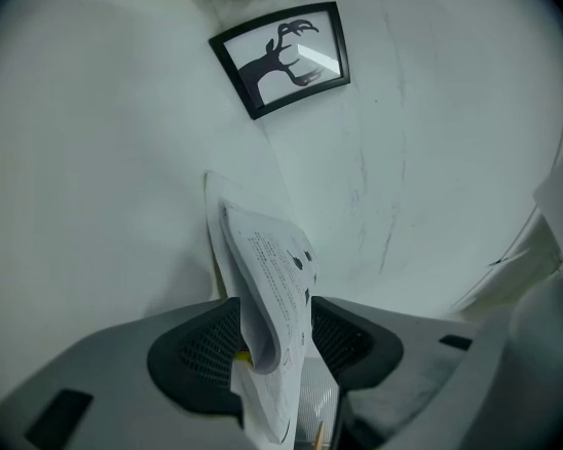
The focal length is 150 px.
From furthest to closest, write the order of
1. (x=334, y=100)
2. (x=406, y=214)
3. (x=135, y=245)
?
(x=406, y=214)
(x=334, y=100)
(x=135, y=245)

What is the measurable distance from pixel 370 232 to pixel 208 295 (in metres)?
0.526

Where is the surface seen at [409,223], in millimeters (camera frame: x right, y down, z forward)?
(432, -4, 441)

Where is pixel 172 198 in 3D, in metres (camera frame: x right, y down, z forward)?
(-0.071, -0.017, 0.088)

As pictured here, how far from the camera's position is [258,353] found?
0.358ft

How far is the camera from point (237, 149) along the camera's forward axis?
0.187m

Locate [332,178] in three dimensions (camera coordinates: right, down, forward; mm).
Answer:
(131, -120, 379)

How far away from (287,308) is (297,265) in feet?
0.282

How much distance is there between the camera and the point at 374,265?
1.999 feet

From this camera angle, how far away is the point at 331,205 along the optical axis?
43.7 cm

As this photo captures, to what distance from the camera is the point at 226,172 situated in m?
0.155

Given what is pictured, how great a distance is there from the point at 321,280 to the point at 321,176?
543mm

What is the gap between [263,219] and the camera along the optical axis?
0.699 feet

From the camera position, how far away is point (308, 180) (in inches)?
15.45

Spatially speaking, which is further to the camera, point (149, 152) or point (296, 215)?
point (296, 215)

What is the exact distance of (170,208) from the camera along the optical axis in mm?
85

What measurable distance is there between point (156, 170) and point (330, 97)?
1.111 ft

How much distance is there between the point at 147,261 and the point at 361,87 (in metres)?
0.412

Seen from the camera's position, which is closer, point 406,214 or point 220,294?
point 220,294

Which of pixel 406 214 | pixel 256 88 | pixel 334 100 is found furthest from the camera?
pixel 406 214

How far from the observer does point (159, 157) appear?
0.258 ft

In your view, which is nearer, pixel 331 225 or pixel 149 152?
pixel 149 152

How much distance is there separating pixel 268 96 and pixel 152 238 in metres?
0.287
